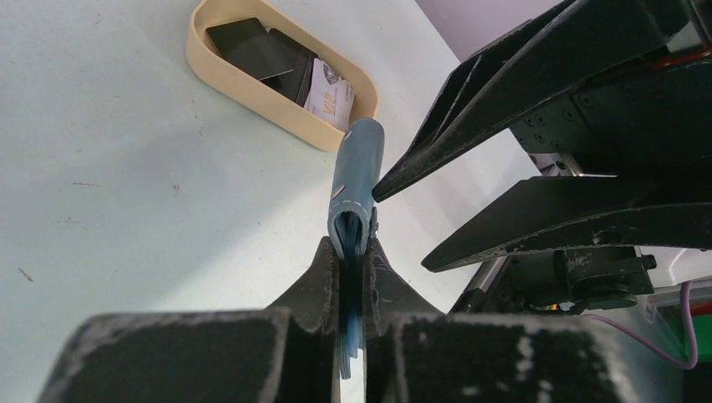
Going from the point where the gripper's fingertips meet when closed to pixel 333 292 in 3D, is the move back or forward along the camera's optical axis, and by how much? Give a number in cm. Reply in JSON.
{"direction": "back", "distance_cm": 6.0}

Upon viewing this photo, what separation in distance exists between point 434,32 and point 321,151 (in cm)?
37.5

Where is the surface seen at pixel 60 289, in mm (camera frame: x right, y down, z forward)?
(-185, 54, 222)

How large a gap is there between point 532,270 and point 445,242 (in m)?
0.302

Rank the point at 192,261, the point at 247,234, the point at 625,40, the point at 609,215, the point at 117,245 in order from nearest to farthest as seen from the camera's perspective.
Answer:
the point at 625,40 < the point at 609,215 < the point at 117,245 < the point at 192,261 < the point at 247,234

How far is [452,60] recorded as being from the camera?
607 millimetres

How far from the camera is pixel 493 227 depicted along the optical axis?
0.548 ft

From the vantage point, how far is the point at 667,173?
12.6 centimetres

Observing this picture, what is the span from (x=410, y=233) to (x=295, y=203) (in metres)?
0.136

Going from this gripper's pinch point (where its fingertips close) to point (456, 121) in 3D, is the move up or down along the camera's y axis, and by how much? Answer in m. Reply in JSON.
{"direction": "up", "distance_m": 0.050}

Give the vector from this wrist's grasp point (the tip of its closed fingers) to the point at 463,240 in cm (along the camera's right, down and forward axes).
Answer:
(5.3, 0.1, 2.5)

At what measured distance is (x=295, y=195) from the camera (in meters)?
0.339

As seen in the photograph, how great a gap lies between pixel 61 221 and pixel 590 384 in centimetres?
29.7

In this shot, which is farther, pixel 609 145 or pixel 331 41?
pixel 331 41

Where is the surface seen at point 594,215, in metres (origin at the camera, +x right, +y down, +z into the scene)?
(0.087, 0.005, 0.132)

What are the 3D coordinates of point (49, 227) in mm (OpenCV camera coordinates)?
(-199, 16, 230)

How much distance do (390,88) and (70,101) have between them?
0.345 metres

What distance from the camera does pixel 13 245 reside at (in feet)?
0.714

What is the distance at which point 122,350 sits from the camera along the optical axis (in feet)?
0.103

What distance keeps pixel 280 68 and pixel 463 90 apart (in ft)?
0.747

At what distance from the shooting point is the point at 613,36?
0.098 metres

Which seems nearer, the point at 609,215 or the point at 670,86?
the point at 670,86

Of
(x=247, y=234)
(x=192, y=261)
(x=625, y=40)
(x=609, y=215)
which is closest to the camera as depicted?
(x=625, y=40)

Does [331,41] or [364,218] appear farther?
[331,41]

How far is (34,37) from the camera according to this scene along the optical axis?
10.61 inches

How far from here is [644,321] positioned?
60.8 cm

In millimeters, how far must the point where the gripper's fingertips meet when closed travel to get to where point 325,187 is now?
217
